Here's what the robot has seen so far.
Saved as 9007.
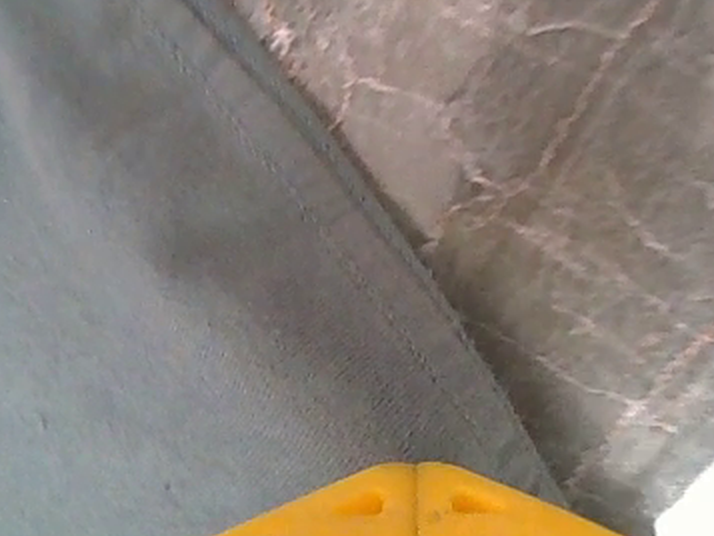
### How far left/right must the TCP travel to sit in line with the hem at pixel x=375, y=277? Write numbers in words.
left by seven millimetres

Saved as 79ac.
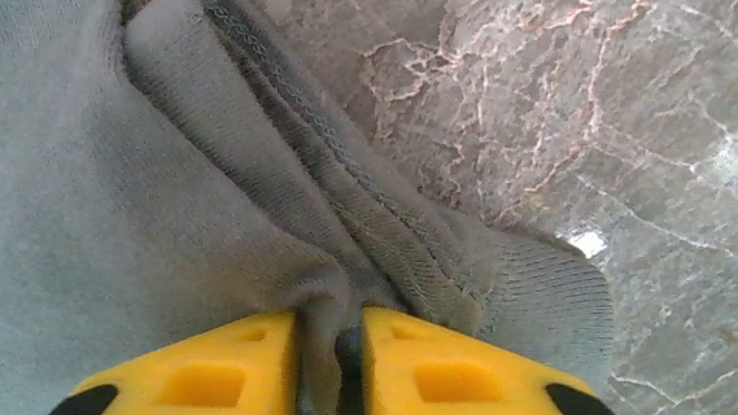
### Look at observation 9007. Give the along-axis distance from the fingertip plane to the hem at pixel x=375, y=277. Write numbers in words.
thirty-seven millimetres

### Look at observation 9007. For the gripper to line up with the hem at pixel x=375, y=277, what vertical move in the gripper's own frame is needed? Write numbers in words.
up by nine millimetres

